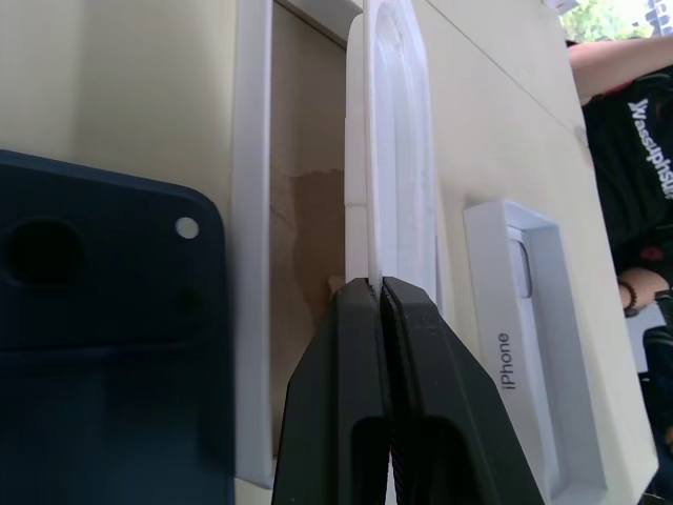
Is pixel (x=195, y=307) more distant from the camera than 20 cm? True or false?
false
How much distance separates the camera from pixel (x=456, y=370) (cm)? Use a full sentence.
The distance from the camera to pixel (x=456, y=370) is 6.5 cm.
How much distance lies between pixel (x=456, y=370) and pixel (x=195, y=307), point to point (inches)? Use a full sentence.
Taking depth into account, pixel (x=456, y=370) and pixel (x=195, y=307) are 2.9 in apart.
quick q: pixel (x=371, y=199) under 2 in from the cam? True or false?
false
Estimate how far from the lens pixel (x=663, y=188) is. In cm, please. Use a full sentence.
Pixel (x=663, y=188) is at a depth of 84.2 cm.
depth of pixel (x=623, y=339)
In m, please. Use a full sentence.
The z-distance from the camera to pixel (x=623, y=339) is 0.468 m.
